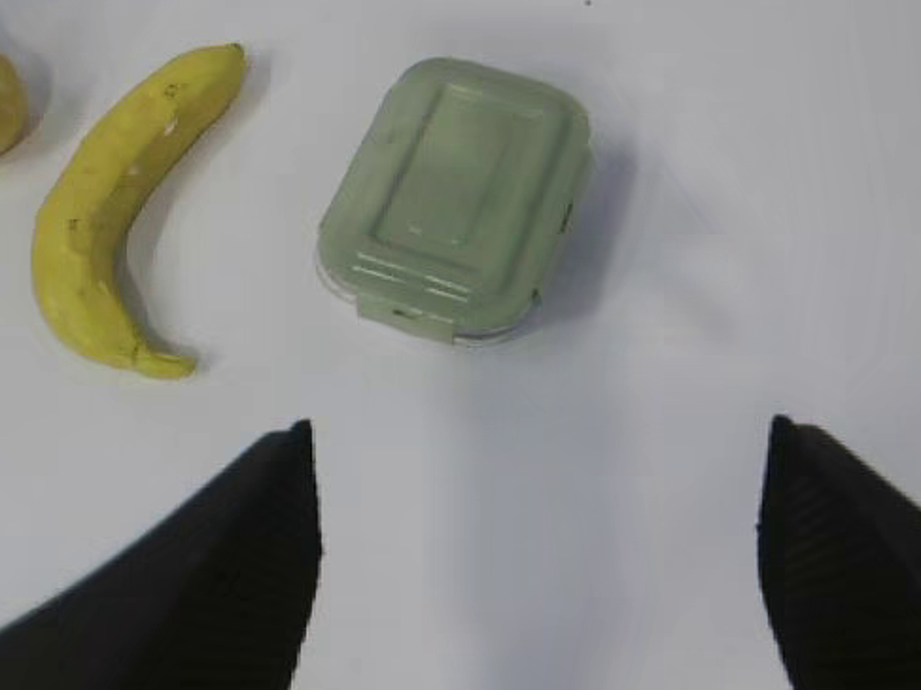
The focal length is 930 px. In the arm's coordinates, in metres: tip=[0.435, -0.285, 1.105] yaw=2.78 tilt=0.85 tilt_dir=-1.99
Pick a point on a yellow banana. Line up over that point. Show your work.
Yellow banana: pixel (120, 163)
Where the gripper would land: (477, 638)
Gap right in the image ≈ -0.176 m
Gap up in the image ≈ 0.216 m
Image right, in the arm's axes = (cos(yaw), sin(yaw)) = (cos(2.78), sin(2.78)) = (-0.935, 0.354)
Image up, in the arm's axes = (-sin(yaw), cos(yaw)) = (-0.354, -0.935)
Move = gap right × image right + gap up × image up = -0.176 × (-0.935, 0.354) + 0.216 × (-0.354, -0.935) = (0.088, -0.264) m
Goal = tip + move = (0.435, -0.285) + (0.088, -0.264) = (0.523, -0.549) m
Distance to move = √(0.088² + (-0.264)²) = 0.278 m
Lined up before the move (within 0.02 m)? 0.278 ≥ 0.02, so no
